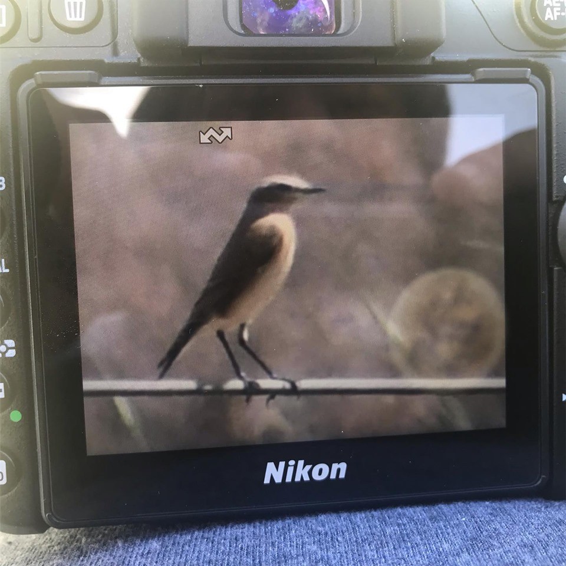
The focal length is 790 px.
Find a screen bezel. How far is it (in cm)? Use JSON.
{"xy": [247, 466], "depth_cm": 12.1}
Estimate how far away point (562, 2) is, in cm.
12.2
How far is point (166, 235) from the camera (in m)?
0.118
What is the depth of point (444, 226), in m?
0.121
